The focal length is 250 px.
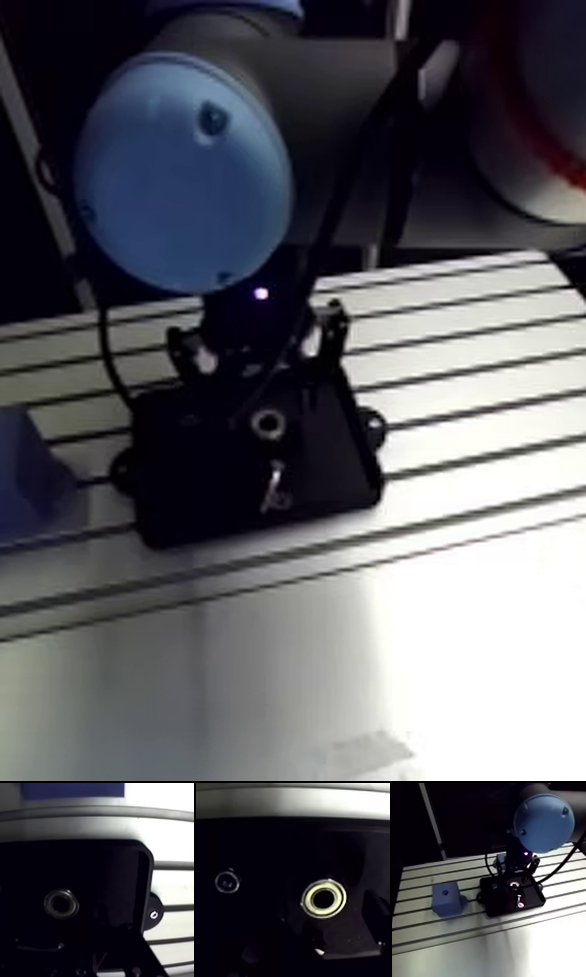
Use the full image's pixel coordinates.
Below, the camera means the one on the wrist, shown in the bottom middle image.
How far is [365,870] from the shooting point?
7.22 inches

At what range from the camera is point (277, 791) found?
162mm

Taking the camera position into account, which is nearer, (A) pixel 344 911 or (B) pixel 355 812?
(B) pixel 355 812

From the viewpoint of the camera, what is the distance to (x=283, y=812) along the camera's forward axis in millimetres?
170

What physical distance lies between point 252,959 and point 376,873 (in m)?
0.114

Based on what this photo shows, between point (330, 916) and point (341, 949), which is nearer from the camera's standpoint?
point (330, 916)

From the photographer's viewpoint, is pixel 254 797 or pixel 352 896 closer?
pixel 254 797

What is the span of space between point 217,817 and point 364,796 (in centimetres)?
10.6

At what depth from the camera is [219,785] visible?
16.1 cm

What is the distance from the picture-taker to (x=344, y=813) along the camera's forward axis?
0.563 ft

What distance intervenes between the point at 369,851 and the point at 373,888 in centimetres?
3.2

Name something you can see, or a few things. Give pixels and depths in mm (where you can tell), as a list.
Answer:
- small metal ring bearing [323,899]
- shallow black tray [268,841]: 168 mm
- smaller ring [227,881]

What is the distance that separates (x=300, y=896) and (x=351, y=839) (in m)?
0.057

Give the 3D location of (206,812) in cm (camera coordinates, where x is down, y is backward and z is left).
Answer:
(-4.8, -16.6, 6.1)

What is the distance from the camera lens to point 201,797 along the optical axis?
16.1 centimetres

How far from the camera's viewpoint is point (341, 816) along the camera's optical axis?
0.173m

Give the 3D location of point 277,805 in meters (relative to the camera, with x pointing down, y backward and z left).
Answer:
(-0.051, -0.167, 0.010)

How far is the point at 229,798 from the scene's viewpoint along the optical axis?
16.2cm
